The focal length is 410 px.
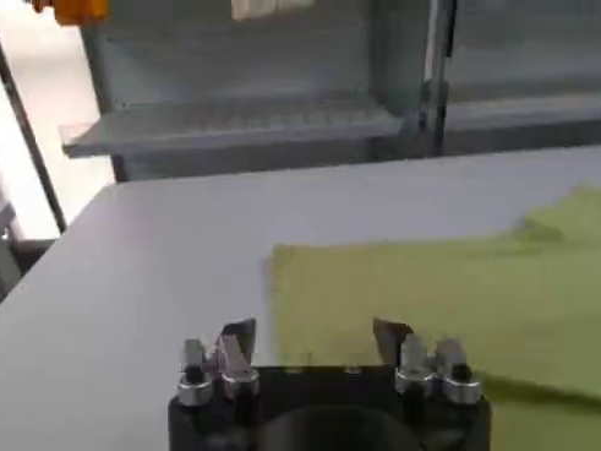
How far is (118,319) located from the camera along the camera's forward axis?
0.34 metres

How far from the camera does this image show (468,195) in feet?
1.70

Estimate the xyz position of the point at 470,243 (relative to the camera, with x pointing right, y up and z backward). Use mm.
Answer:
(175, -18, -418)

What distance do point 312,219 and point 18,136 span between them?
65.50 inches

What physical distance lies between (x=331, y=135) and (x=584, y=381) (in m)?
0.89

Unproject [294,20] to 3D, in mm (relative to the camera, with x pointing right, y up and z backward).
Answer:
(-20, 650, -1283)

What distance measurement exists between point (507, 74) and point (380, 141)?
1.712ft

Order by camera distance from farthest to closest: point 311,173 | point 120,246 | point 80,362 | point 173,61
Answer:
point 173,61, point 311,173, point 120,246, point 80,362

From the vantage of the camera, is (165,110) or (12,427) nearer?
(12,427)

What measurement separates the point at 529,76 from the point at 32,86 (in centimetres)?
179.7

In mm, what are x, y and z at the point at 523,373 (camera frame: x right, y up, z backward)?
(150, -100, -273)

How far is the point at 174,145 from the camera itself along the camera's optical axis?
1051mm

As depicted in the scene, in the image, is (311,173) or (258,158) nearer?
(311,173)

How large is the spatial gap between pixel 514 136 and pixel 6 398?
1623mm

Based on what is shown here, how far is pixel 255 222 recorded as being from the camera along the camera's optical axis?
0.48m

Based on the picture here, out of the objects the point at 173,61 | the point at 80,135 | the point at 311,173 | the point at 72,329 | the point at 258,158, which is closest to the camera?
the point at 72,329

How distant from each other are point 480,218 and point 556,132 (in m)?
1.30

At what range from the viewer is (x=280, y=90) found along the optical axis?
4.521 feet

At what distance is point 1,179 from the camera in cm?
171.2

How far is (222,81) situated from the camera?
134.5cm

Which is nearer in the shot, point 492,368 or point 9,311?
point 492,368

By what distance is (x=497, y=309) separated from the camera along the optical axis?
32.8cm

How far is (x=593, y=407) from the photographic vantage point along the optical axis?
0.824 ft
